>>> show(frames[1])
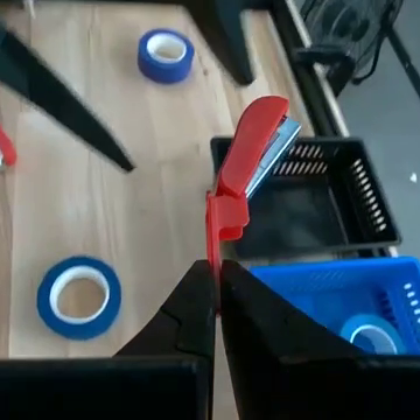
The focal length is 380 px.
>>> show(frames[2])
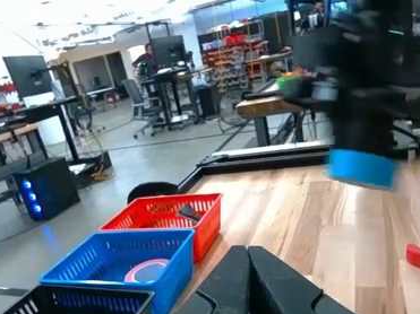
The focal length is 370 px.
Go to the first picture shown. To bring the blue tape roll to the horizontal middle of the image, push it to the right.
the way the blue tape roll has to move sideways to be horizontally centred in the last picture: left.
